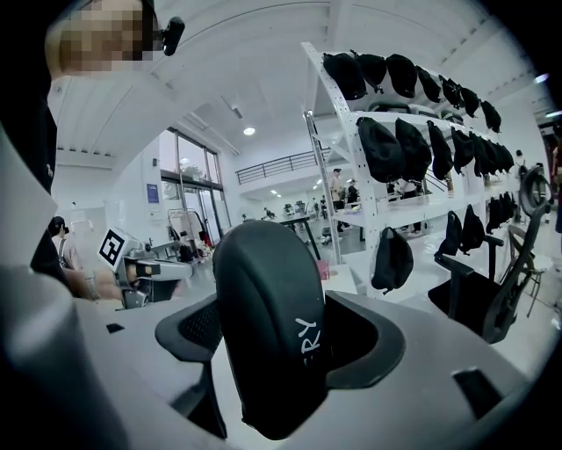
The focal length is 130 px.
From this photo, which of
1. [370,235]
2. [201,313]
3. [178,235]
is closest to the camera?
[201,313]

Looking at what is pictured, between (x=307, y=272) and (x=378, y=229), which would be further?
(x=378, y=229)

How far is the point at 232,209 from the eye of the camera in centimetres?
587.1

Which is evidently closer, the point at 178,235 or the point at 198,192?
the point at 178,235

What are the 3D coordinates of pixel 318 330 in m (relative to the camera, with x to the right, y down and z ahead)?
(0.027, 0.072, 0.074)

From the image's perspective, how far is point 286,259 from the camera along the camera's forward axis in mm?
84

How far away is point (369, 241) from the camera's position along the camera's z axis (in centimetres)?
44.2

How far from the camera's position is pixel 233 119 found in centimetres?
406.7

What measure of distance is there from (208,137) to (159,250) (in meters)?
4.760

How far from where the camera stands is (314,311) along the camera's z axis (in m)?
0.078

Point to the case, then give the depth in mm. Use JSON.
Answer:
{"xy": [273, 326], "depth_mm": 66}

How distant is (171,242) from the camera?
2.318 m

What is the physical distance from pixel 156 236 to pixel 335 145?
128.22 inches

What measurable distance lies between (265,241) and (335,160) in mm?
1079

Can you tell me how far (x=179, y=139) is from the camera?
3416 millimetres

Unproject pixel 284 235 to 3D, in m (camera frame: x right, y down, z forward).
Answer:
(0.004, 0.008, 0.093)

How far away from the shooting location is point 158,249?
77.65 inches

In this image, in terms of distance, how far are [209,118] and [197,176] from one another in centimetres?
220.3
